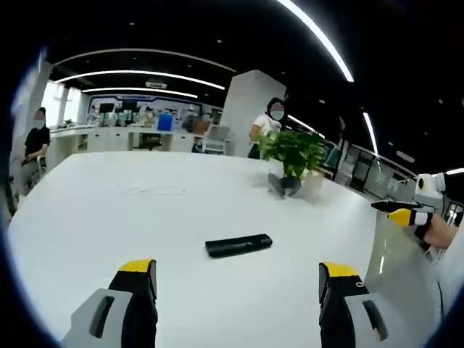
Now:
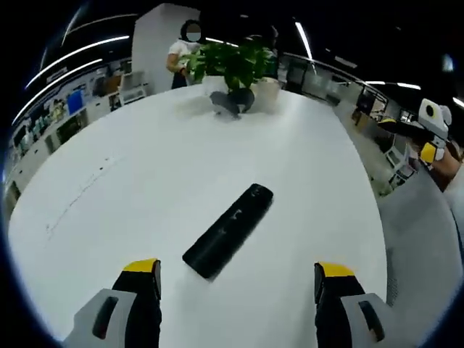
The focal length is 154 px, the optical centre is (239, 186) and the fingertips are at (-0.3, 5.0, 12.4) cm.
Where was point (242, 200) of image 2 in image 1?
[253, 238]
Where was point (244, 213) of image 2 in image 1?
[250, 243]
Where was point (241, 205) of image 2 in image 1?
[251, 240]
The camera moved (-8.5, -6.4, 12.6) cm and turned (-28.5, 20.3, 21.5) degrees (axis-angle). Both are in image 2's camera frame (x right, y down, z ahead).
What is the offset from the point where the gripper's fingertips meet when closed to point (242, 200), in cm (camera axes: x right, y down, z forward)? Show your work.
Match in image 1: (253, 238)
Lens distortion: small
Without the rotation = (253, 238) rotated by (28.5, -20.3, -21.5) degrees = (202, 162)
Disparity in x = 202 - 242 = -40 px
Pixels from centre = 202 - 239 = -37 px
Depth = (focal length * move right - pixels from centre * move ahead) / disparity = (154 * (-8.5) - (-37) * 12.6) / (-40) = (-1309 - (-466.2)) / (-40) = -842.8 / (-40) = 21.1 cm
Right of the camera = (x - centre x) * depth / focal length = (242 - 239) * 21.1 / 154 = 0.4 cm
Down from the camera = (y - centre y) * depth / focal length = (200 - 186) * 21.1 / 154 = 1.9 cm
From the fingertips = (right, down, depth) - fingertips = (0.4, 1.9, 21.1) - (-0.3, 5.0, 12.4) = (0.7, -3.1, 8.7) cm
If I closed now, would that point be between the fingertips? no
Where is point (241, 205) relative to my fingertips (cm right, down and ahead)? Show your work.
Match in image 1: (251, 240)
Lens distortion: small
Without the rotation = (251, 240) rotated by (28.5, -20.3, -21.5) degrees = (201, 165)
Disparity in x = 201 - 241 = -40 px
Pixels from centre = 201 - 239 = -38 px
Depth = (focal length * move right - pixels from centre * move ahead) / disparity = (154 * (-8.5) - (-38) * 12.6) / (-40) = (-1309 - (-478.8)) / (-40) = -830.2 / (-40) = 20.8 cm
Right of the camera = (x - centre x) * depth / focal length = (241 - 239) * 20.8 / 154 = 0.3 cm
Down from the camera = (y - centre y) * depth / focal length = (205 - 186) * 20.8 / 154 = 2.6 cm
From the fingertips = (right, down, depth) - fingertips = (0.3, 2.6, 20.8) - (-0.3, 5.0, 12.4) = (0.6, -2.4, 8.4) cm
If I closed now, would that point be between the fingertips? no
